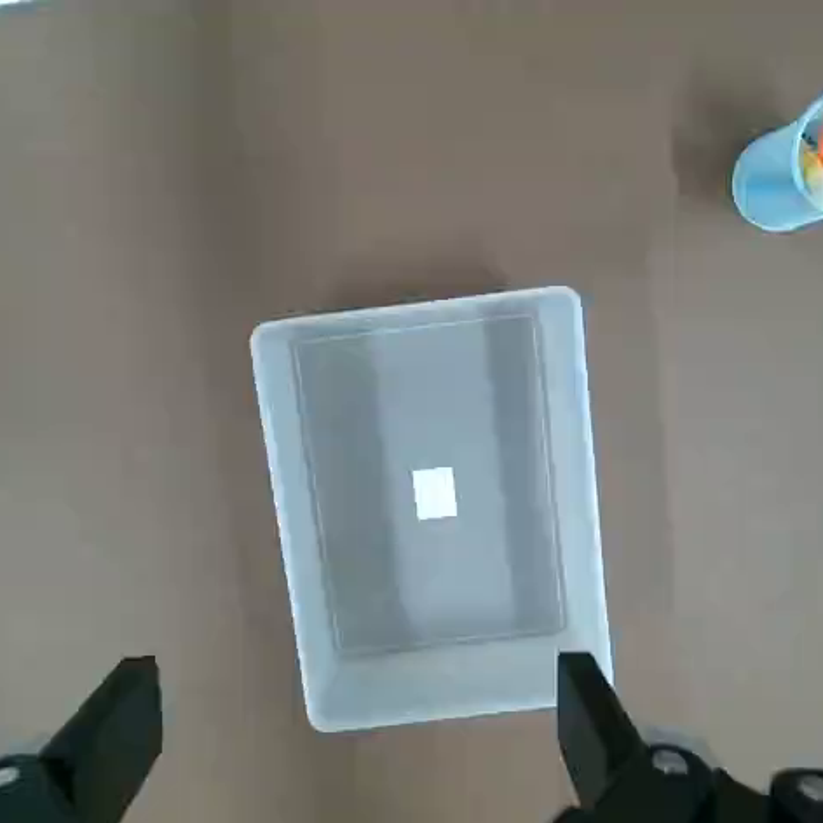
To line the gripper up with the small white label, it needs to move 4 cm to the right.
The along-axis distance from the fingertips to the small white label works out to 44 cm.
